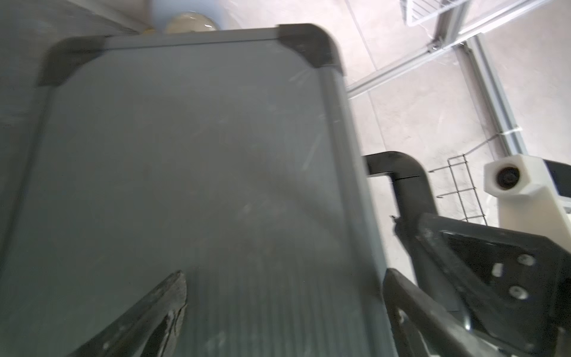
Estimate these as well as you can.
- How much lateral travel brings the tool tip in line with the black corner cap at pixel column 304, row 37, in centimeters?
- Right 1.4cm
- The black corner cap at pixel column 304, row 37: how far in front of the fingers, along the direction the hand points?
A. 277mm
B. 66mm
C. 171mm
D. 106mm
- D
